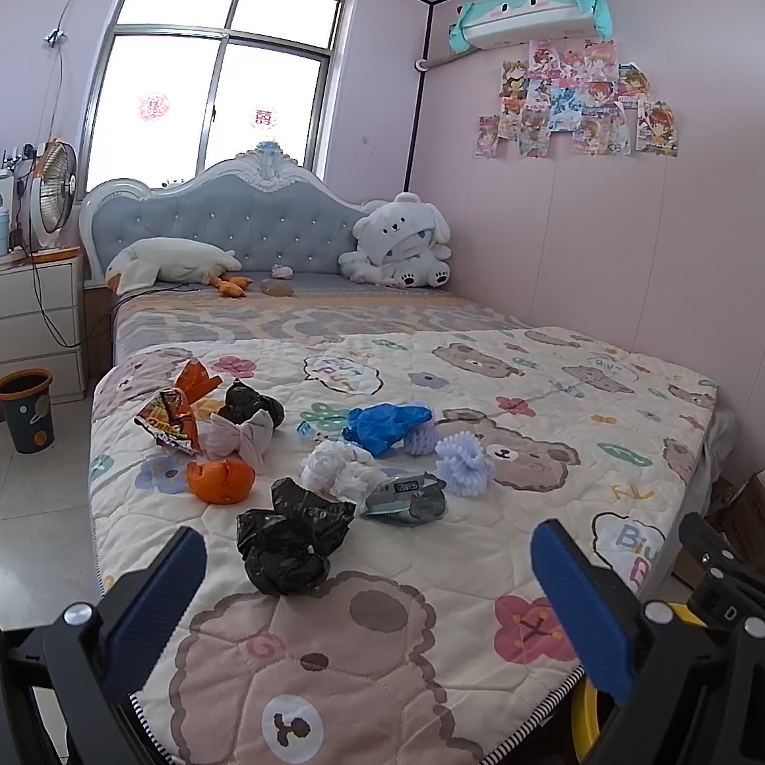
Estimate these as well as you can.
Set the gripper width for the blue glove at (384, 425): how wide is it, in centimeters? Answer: About 9.7 cm.
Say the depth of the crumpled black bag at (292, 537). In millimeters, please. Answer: About 272 mm.
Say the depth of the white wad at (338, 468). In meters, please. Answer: About 0.391 m.
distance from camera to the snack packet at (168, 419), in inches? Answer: About 16.3 in.
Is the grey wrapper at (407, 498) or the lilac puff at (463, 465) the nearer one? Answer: The grey wrapper.
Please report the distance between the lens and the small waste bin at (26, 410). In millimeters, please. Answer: About 1126 mm.
